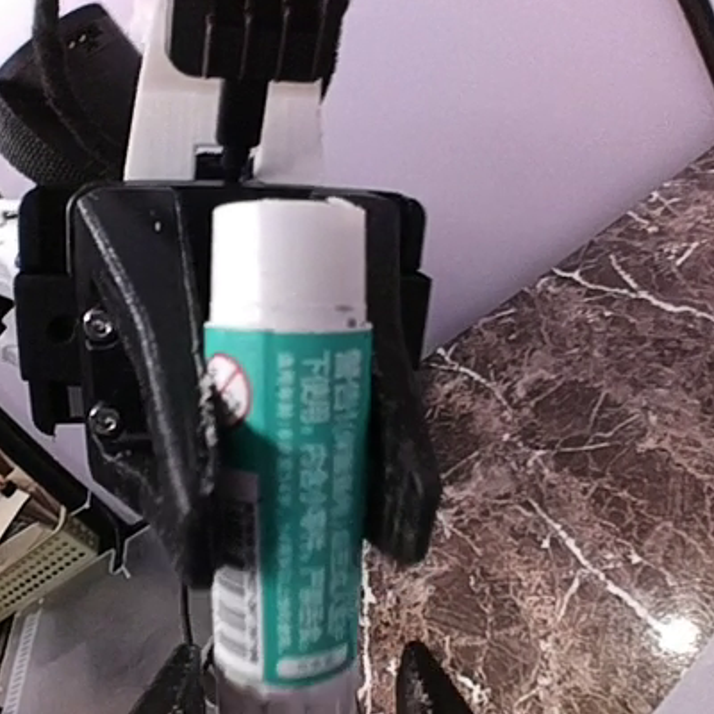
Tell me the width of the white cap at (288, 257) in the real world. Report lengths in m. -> 0.020
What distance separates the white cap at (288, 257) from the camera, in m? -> 0.074
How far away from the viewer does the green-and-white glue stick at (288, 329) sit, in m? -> 0.074
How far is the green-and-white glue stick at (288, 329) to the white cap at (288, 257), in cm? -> 0.9
